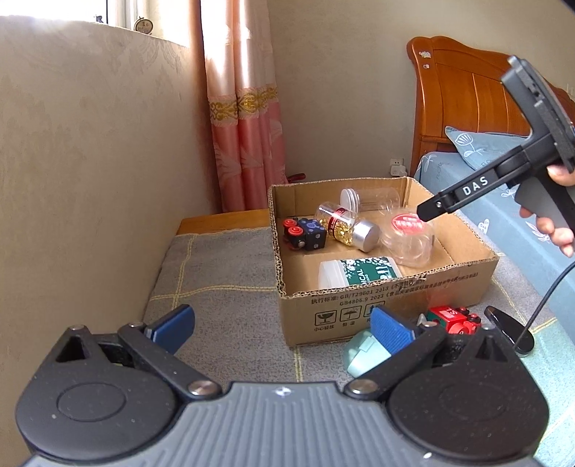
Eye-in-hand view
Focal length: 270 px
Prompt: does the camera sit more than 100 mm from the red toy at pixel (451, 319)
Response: yes

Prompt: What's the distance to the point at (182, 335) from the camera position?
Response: Somewhere near 116 mm.

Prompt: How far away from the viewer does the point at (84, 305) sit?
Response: I'd estimate 194 mm.

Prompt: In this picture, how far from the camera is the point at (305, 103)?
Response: That's 1240 mm.

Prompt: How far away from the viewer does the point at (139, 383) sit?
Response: Roughly 52 mm from the viewpoint.

